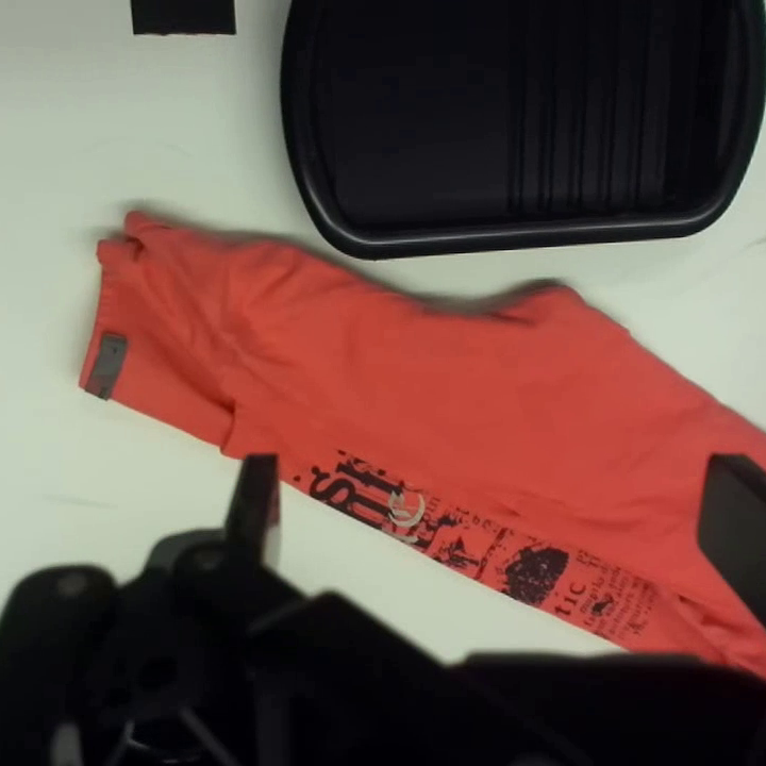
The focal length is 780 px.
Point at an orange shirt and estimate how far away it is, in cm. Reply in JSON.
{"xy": [494, 432], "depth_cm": 44.1}
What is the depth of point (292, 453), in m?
0.440
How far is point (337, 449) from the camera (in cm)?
44.2
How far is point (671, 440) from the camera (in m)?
0.480
